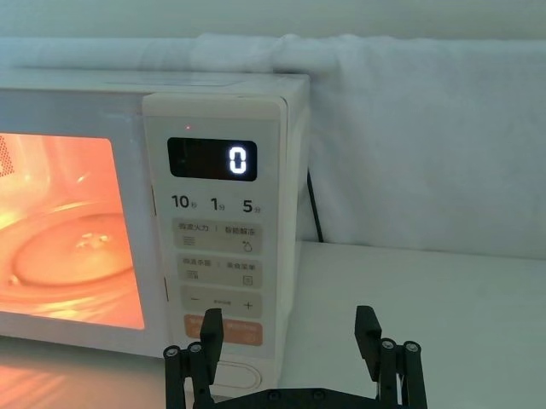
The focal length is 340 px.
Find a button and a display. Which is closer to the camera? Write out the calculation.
Button: at (243, 375), depth ~ 26.0 cm
Display: at (214, 158), depth ~ 19.1 cm
Depths: 19.1 < 26.0
Closer: display
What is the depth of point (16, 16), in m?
0.546
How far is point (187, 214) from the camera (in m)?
0.208
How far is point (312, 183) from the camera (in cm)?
49.6
